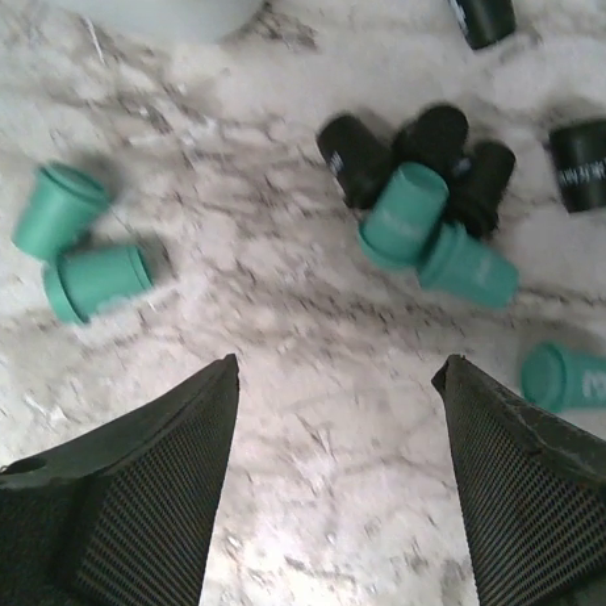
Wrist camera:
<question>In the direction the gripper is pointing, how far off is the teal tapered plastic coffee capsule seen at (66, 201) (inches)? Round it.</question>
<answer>Still 4 in.</answer>
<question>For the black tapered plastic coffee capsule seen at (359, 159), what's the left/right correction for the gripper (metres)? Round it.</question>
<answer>It's 0.01 m to the right.</answer>
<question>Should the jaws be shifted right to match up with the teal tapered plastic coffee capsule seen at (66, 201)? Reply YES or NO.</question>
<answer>NO</answer>
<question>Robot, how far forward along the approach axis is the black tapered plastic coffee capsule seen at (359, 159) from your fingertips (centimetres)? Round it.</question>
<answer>13 cm from the fingertips.</answer>
